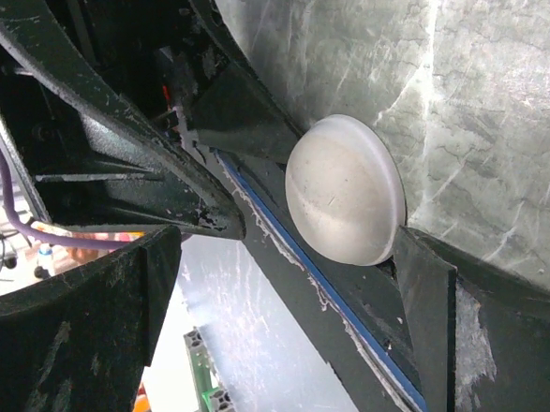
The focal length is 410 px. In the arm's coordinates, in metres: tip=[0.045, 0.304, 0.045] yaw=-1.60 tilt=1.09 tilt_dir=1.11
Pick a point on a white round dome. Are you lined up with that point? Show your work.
White round dome: pixel (344, 189)
Spot straight below the gripper: (335, 222)
Offset right in the picture ≈ 0.001 m
Offset up in the picture ≈ 0.014 m
Picture right, in the arm's axes = (cos(yaw), sin(yaw)) = (cos(-1.60), sin(-1.60)) = (-0.029, -1.000)
Picture up, in the arm's axes = (-sin(yaw), cos(yaw)) = (1.000, -0.029)
Move = offset right · picture right + offset up · picture up = 0.001 · (-0.029, -1.000) + 0.014 · (1.000, -0.029) = (0.014, -0.001) m
New position = tip + move = (0.045, 0.304) + (0.014, -0.001) = (0.059, 0.303) m
Distance to move = √(0.014² + (-0.001)²) = 0.014 m
Lined up (within 0.02 m)? 0.014 < 0.02, so yes
